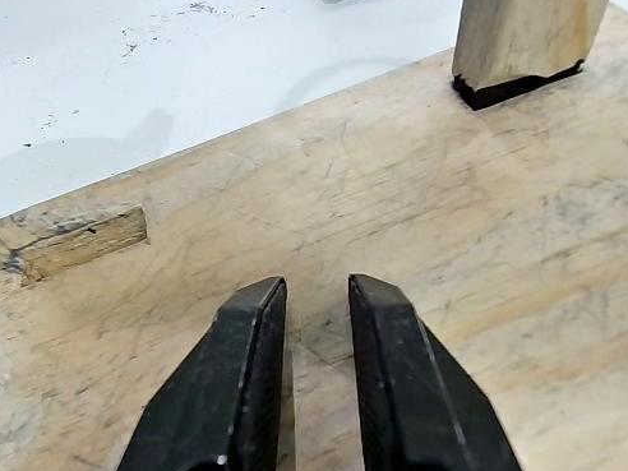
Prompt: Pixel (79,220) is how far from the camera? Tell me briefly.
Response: Somewhere near 13 cm.

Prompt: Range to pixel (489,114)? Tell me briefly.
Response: Depth: 13 cm.

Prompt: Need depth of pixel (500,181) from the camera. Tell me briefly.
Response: Roughly 11 cm from the viewpoint.

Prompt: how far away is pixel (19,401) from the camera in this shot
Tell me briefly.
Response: 10 cm.

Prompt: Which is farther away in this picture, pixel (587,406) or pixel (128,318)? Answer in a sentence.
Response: Pixel (128,318) is farther.

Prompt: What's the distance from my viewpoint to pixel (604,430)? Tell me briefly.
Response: 8 cm.

